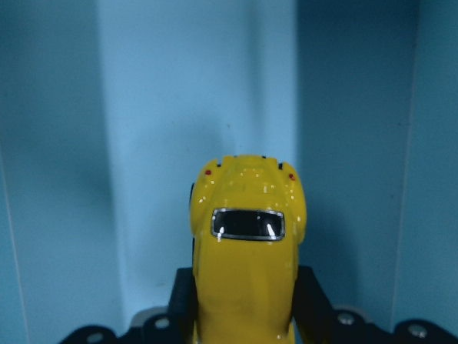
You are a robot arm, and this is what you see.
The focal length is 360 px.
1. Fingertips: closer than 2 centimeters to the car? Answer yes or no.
No.
